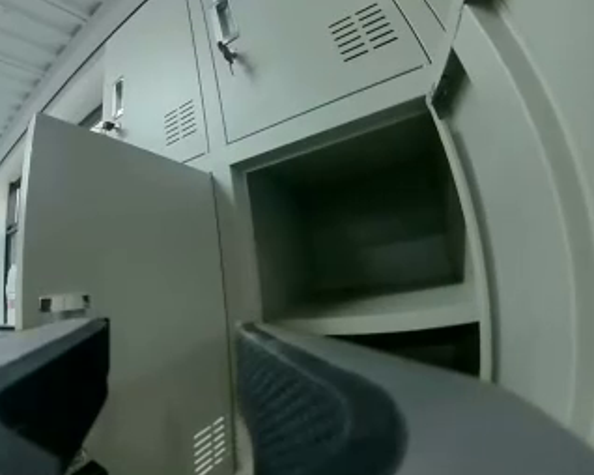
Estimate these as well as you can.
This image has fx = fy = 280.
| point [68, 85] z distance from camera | 1357 mm |
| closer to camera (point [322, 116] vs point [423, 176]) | point [322, 116] |
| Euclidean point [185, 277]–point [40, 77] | 2468 mm |
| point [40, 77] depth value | 1356 mm |
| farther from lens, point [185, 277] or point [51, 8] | point [51, 8] |
